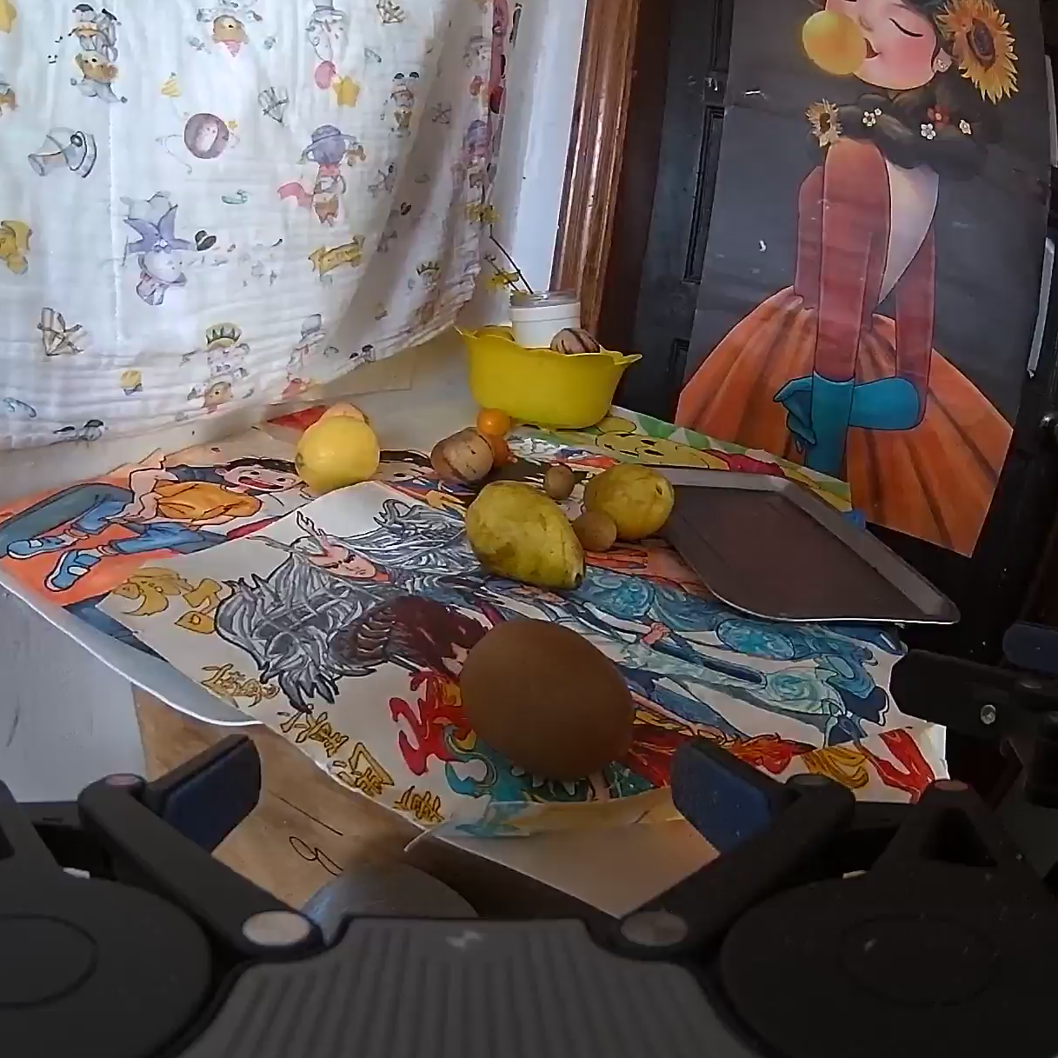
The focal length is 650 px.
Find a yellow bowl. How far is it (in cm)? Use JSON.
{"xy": [535, 383], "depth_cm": 67.1}
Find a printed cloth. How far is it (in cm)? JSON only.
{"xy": [70, 211], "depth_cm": 27.5}
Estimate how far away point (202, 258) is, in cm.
36.6
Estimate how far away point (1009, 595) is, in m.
0.846
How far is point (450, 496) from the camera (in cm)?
47.7
